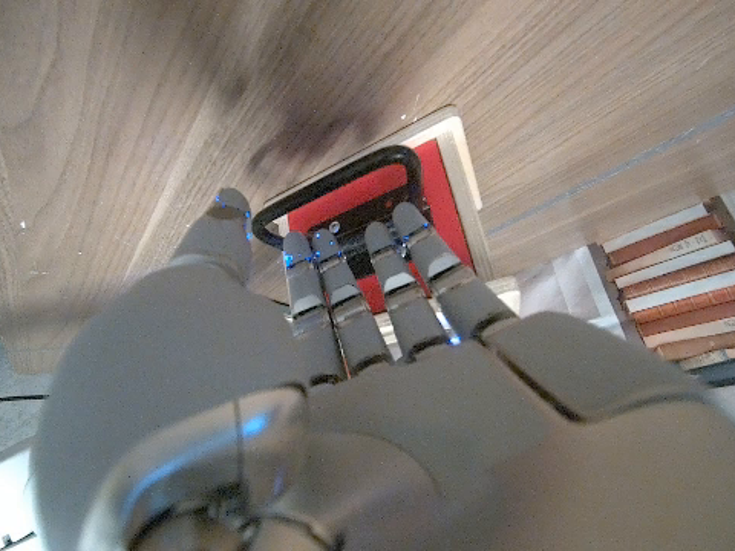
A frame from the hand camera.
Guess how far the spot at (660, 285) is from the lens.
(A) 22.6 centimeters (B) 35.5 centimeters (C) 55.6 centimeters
(C) 55.6 centimeters
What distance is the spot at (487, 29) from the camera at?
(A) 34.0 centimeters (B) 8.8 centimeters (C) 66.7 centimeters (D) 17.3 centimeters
(D) 17.3 centimeters
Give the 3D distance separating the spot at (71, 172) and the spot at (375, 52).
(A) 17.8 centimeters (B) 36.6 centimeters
(A) 17.8 centimeters
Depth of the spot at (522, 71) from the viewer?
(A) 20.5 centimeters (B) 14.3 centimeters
(A) 20.5 centimeters
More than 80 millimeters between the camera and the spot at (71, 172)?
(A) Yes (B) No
(A) Yes
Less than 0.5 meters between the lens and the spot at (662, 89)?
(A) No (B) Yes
(B) Yes
